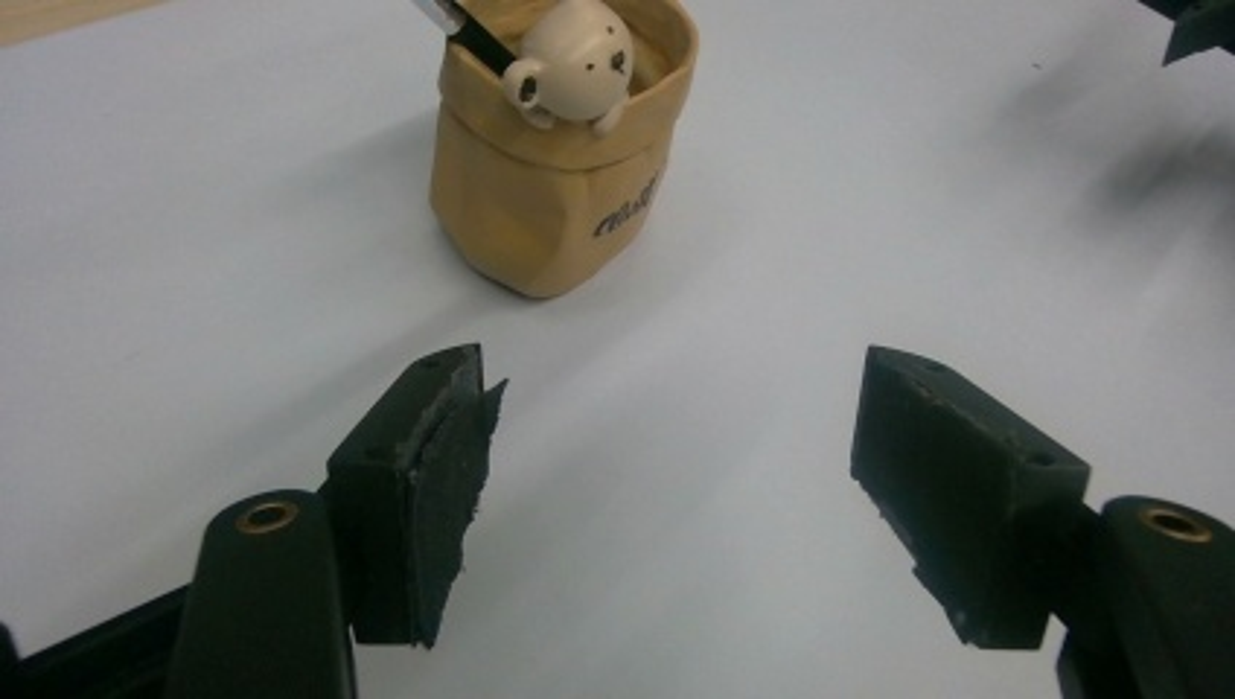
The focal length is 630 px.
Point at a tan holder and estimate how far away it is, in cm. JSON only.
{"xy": [543, 196], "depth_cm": 18.2}
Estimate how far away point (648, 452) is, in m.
0.21
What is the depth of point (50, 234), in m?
0.20
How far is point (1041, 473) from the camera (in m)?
0.07
